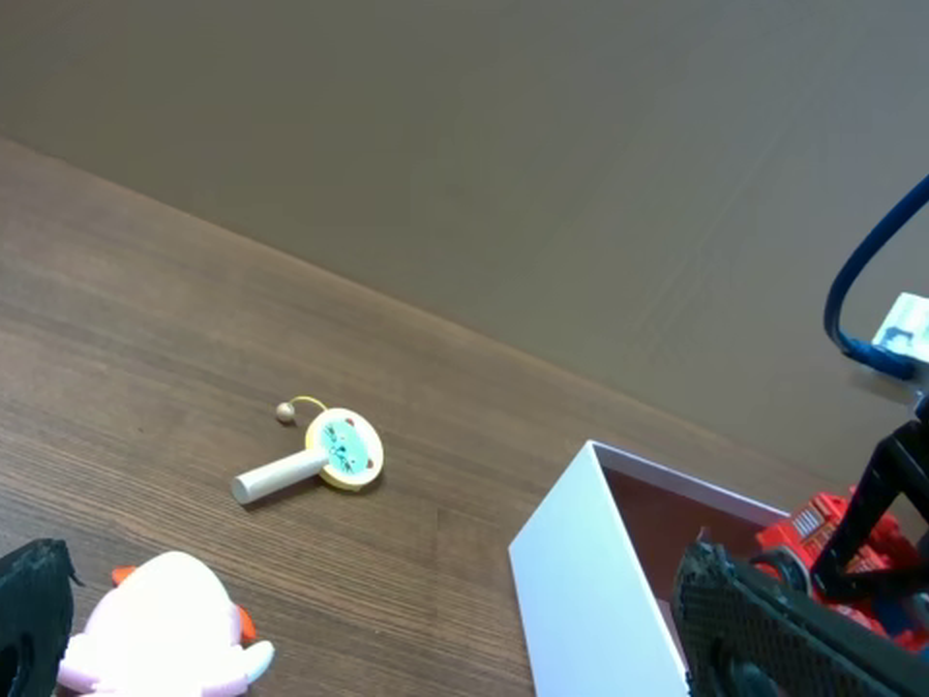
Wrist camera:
Question: Homework: in the wrist camera image, how far above or below the gripper axis is the pink toy (inches)?
Answer: 4.2 inches down

Question: After going 5 inches forward, am I still short of the pink toy? Reply YES or NO.
Answer: NO

Question: Should the jaws be shifted right to match up with the pink toy? Reply YES or NO.
Answer: NO

